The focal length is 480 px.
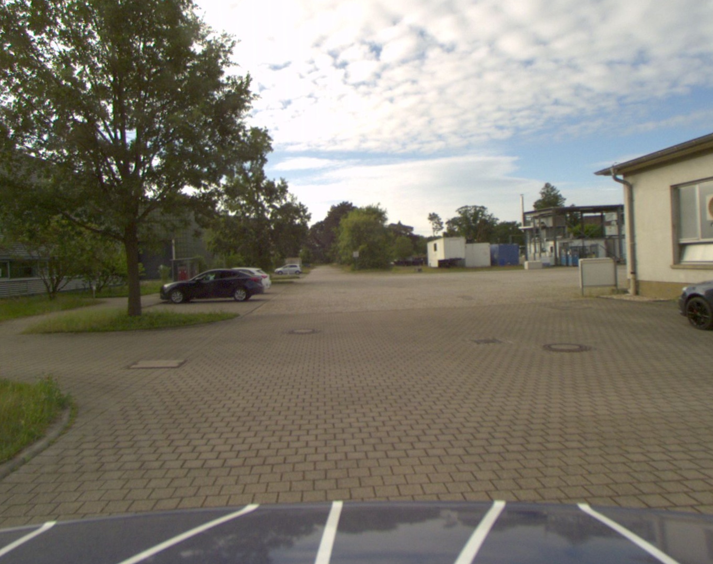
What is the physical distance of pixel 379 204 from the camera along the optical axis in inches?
2995

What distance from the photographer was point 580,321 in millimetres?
12777

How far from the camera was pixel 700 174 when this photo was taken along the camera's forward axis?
12.8 m

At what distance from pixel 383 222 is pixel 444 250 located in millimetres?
24674

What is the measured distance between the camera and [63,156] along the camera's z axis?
10662 mm

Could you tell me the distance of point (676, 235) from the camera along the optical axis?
13858 mm

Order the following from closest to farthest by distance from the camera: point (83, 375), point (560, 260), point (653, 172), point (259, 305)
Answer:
point (83, 375) → point (653, 172) → point (259, 305) → point (560, 260)

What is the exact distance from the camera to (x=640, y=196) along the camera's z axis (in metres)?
15.2

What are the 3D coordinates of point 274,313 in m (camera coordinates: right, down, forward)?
(-2.90, 1.06, 16.50)

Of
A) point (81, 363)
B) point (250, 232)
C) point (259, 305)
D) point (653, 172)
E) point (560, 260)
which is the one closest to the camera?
point (81, 363)

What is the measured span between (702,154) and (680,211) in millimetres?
2080

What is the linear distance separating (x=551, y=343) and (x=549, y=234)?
5491cm

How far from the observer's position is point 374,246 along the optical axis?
68610mm

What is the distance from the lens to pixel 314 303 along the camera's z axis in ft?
64.8

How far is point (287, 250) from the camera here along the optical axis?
41.5m

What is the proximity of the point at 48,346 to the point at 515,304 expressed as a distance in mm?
14553

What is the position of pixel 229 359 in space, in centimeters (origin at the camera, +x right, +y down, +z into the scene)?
(-241, 143, 892)

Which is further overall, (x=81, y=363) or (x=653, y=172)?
(x=653, y=172)

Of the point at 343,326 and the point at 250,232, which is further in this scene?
the point at 250,232

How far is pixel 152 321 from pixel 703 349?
12444mm

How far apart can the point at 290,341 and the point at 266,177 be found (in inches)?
1282

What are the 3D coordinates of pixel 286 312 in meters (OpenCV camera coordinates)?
(-2.47, 1.04, 16.46)

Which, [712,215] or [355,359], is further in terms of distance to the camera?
[712,215]
